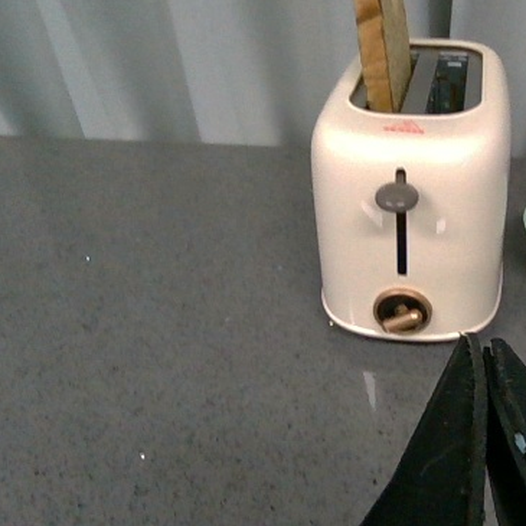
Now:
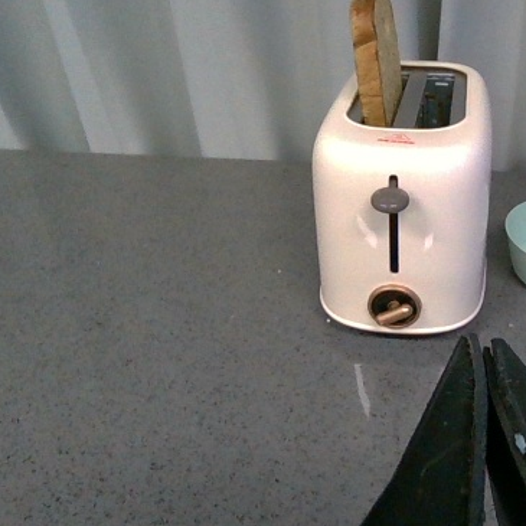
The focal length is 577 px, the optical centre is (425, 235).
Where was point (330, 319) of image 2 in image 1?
[333, 323]
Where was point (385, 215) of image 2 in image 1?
[392, 214]
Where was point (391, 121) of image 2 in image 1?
[398, 106]
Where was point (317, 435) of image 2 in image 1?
[317, 456]
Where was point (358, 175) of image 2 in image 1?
[361, 167]
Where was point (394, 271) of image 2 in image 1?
[402, 274]
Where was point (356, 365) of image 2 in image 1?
[361, 374]
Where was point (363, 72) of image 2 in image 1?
[368, 52]
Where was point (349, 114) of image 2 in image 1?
[352, 99]
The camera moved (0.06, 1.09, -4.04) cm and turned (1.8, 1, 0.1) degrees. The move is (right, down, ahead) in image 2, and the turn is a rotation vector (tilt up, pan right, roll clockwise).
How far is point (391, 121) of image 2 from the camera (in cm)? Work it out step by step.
Same point in image 1: (398, 106)
Lens distortion: small
With the camera's turn undone = (398, 106) rotated by (-1.8, -1, -0.1) degrees = (388, 125)
Disparity in y = 125 − 121 = 4 px, too small to triangulate
Estimated depth ≈ 44.9 cm
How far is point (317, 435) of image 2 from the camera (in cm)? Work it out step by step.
Same point in image 1: (317, 456)
Lens distortion: small
With the camera's turn undone = (317, 456) rotated by (-1.8, -1, -0.1) degrees = (306, 478)
Disparity in y = 478 − 435 = 43 px
Pixels from centre = 478 − 235 = 243 px
Depth = (focal length × move down − pixels from centre × move ahead) / disparity = (577 × 1.09 − 243 × (-4.04)) / 43 = (628.93 − (-981.72)) / 43 = 1610.65 / 43 = 37.5 cm
